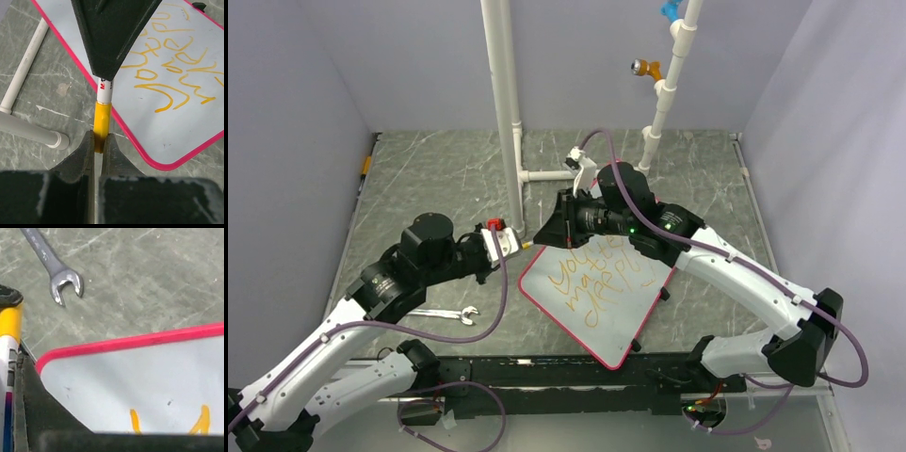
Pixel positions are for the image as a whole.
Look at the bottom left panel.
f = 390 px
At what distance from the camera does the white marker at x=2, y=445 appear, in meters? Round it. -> about 0.10 meters
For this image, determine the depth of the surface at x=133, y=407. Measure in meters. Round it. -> about 0.26 meters
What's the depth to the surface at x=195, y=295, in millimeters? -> about 412 millimeters
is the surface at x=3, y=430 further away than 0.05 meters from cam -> yes
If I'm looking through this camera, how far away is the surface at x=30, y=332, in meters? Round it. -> about 0.50 meters
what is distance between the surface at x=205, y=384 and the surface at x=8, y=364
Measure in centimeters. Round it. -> about 13 centimeters
